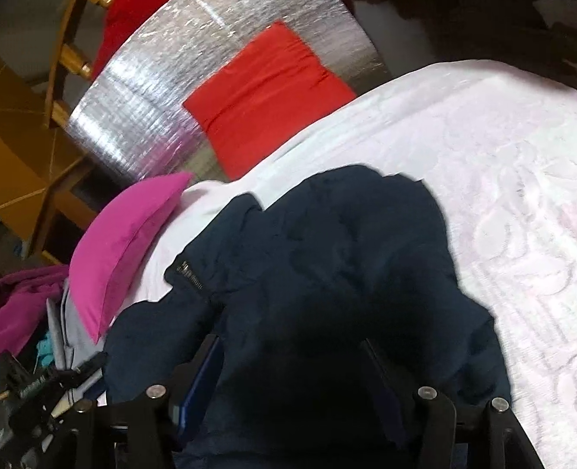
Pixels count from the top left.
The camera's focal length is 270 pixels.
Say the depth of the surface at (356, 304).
Approximately 167 millimeters.
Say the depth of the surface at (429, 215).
Approximately 164 millimeters.
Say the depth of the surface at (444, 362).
Approximately 101 millimeters.
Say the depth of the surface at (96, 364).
Approximately 188 millimeters.
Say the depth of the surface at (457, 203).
Approximately 199 millimeters.
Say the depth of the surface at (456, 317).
Approximately 109 millimeters.
